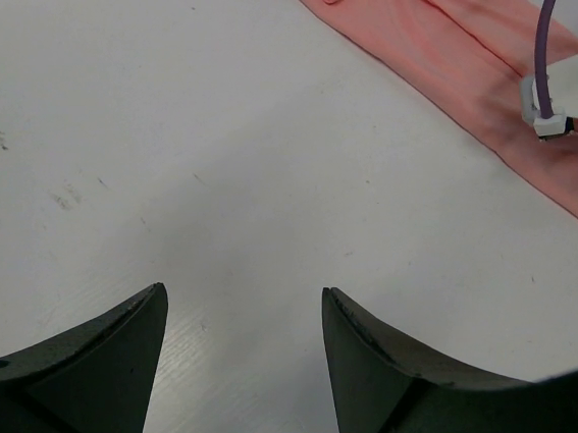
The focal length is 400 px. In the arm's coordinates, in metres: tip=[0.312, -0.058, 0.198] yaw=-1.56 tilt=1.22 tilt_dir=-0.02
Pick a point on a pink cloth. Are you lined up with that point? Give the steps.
Pink cloth: pixel (462, 51)
Going straight down, the gripper lands at: (236, 343)
Error right in the image ~ 0.237 m
Error up in the image ~ 0.315 m
Image right, in the arm's axes = (cos(yaw), sin(yaw)) = (cos(-1.56), sin(-1.56)) = (0.011, -1.000)
Image up, in the arm's axes = (-sin(yaw), cos(yaw)) = (1.000, 0.011)
Move = error right * image right + error up * image up = 0.237 * (0.011, -1.000) + 0.315 * (1.000, 0.011) = (0.318, -0.234) m
Goal = tip + move = (0.312, -0.058) + (0.318, -0.234) = (0.630, -0.292) m
Distance to move = sqrt(0.318**2 + (-0.234)**2) = 0.395 m
Lined up (within 0.02 m)? 0.395 >= 0.02, so no
